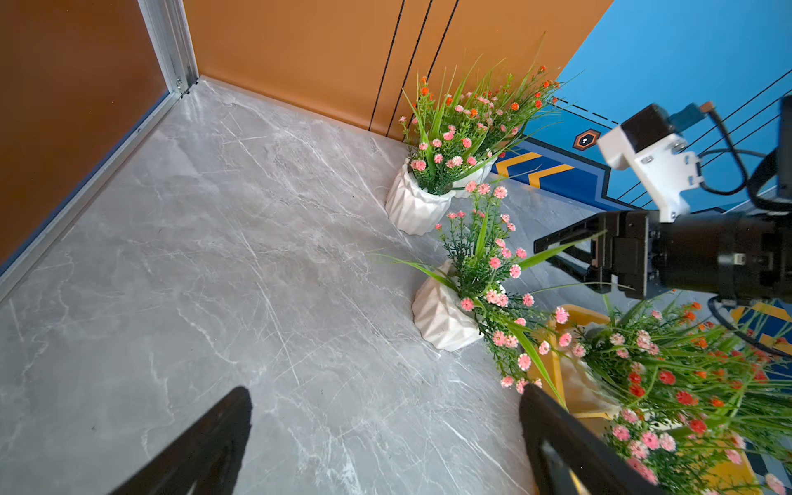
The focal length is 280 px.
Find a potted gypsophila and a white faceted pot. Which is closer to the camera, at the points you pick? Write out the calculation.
Potted gypsophila: pixel (460, 131), depth ≈ 32.9 cm
White faceted pot: pixel (416, 210), depth ≈ 39.0 cm
Depths: 32.9 < 39.0
Closer: potted gypsophila
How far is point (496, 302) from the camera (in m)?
0.231
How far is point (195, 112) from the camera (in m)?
0.429
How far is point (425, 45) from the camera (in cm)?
44.4
